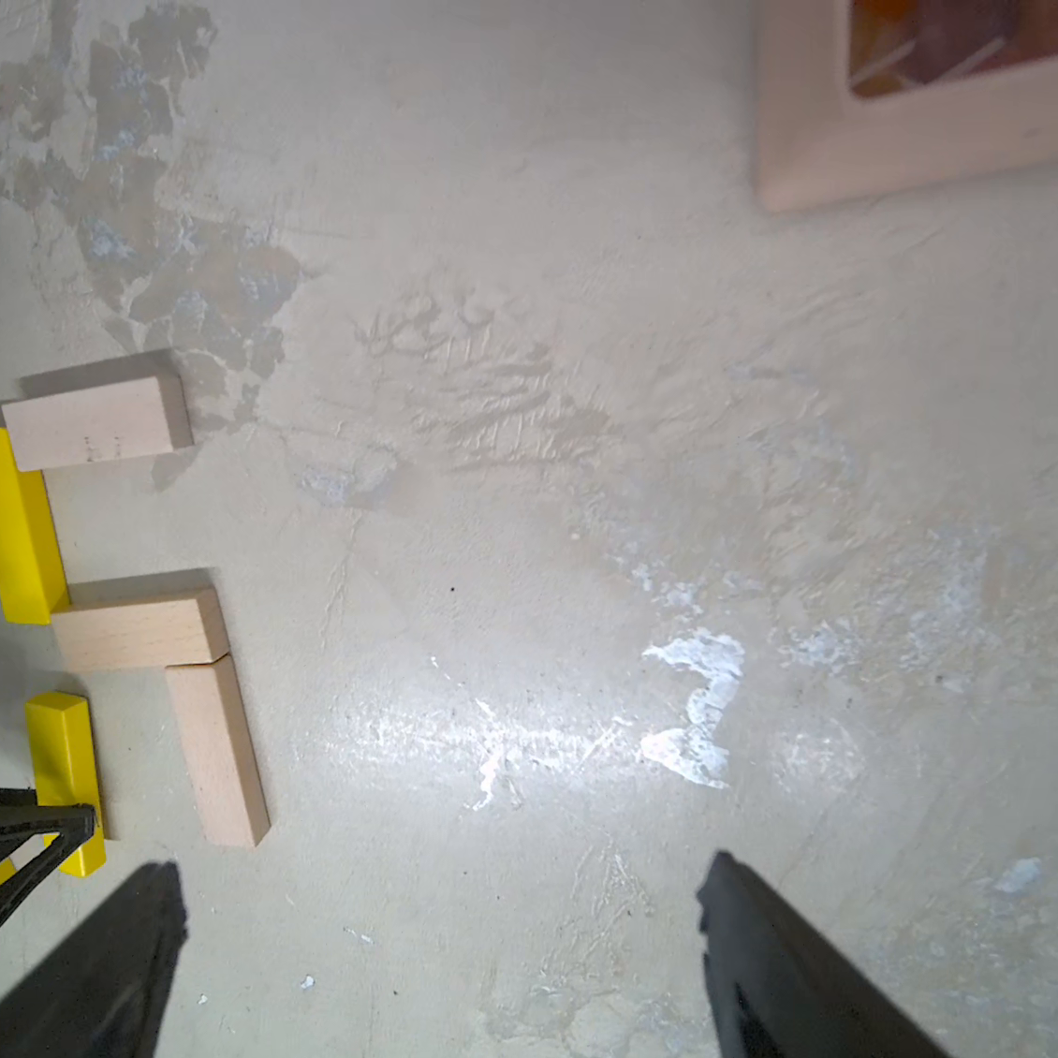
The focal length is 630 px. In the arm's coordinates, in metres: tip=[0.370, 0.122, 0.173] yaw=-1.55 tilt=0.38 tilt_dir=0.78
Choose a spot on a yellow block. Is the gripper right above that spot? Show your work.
Yellow block: at (9, 493)
Going straight down, the gripper lands at: (555, 615)
Offset right in the image ≈ -0.254 m
Offset up in the image ≈ 0.037 m
Image right, in the arm's axes = (cos(yaw), sin(yaw)) = (cos(-1.55), sin(-1.55)) = (0.021, -1.000)
Image up, in the arm's axes = (-sin(yaw), cos(yaw)) = (1.000, 0.021)
Move = offset right × image right + offset up × image up = -0.254 × (0.021, -1.000) + 0.037 × (1.000, 0.021) = (0.032, 0.255) m
Target = tip + move = (0.370, 0.122) + (0.032, 0.255) = (0.402, 0.377) m
Distance to move = √(0.032² + 0.255²) = 0.257 m
Lined up (within 0.02 m)? 0.257 ≥ 0.02, so no
